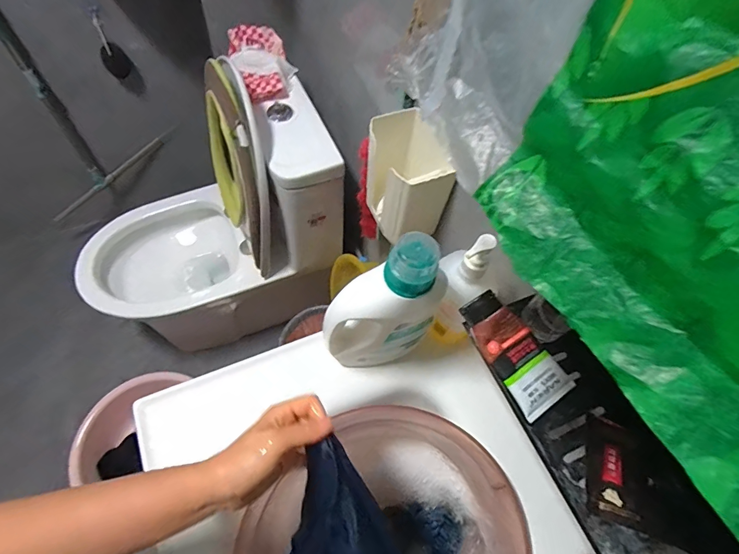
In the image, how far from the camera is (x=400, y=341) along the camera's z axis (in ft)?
1.702

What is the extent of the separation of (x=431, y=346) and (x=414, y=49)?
0.403 meters

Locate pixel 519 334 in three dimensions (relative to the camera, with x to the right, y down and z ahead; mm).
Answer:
(160, 61, 434)

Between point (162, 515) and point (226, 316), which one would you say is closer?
point (162, 515)

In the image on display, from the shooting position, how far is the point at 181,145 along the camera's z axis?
4.631ft

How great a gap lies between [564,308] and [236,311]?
41.97 inches

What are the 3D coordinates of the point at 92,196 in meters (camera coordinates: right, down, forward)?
(-0.955, -0.276, 1.402)

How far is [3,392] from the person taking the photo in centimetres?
127.2

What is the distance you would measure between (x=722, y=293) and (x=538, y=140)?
0.322 feet

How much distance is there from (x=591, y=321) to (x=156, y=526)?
1.143 ft

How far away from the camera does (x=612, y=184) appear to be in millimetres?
168

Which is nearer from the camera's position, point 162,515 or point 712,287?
point 712,287

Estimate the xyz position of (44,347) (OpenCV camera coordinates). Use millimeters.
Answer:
(-1068, 231, 1339)

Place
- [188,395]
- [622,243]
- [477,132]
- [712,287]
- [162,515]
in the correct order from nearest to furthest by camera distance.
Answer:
1. [712,287]
2. [622,243]
3. [477,132]
4. [162,515]
5. [188,395]

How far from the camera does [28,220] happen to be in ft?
4.526

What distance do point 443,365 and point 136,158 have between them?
1.313 meters

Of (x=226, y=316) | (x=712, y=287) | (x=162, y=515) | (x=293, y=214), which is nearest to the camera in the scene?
(x=712, y=287)

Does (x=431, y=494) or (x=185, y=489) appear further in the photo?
(x=431, y=494)

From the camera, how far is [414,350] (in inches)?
22.44

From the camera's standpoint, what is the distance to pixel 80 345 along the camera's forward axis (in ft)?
4.460

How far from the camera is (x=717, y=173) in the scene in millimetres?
137

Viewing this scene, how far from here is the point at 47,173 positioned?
4.307 feet

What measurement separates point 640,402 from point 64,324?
165.5cm
